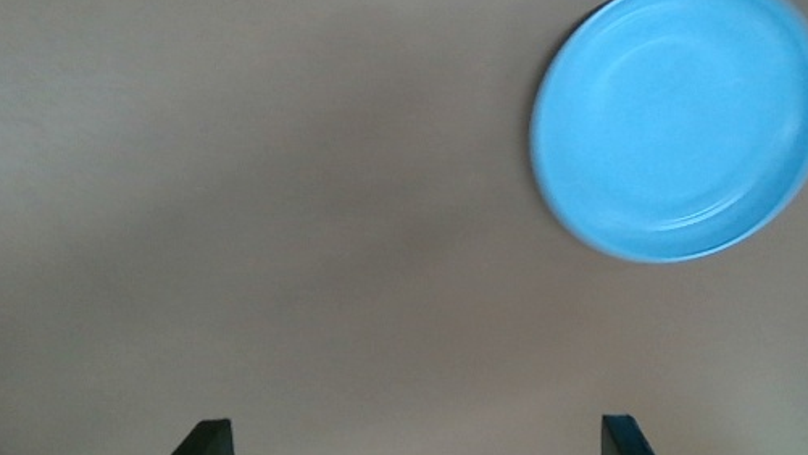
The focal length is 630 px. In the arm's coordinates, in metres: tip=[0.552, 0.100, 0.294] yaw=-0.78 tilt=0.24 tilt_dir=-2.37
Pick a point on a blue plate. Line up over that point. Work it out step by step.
Blue plate: at (683, 110)
Where the gripper would land: (439, 138)
Gap right in the picture ≈ 0.171 m
Gap up in the picture ≈ 0.017 m
Picture right, in the arm's axes = (cos(yaw), sin(yaw)) = (cos(-0.78), sin(-0.78)) = (0.711, -0.703)
Picture up, in the arm's axes = (-sin(yaw), cos(yaw)) = (0.703, 0.711)
Move = gap right * picture right + gap up * picture up = 0.171 * (0.711, -0.703) + 0.017 * (0.703, 0.711) = (0.134, -0.108) m
Target = tip + move = (0.552, 0.100) + (0.134, -0.108) = (0.686, -0.008) m
Distance to move = sqrt(0.134^2 + (-0.108)^2) = 0.172 m
Lined up to begin with (within 0.02 m)? 0.172 >= 0.02, so no
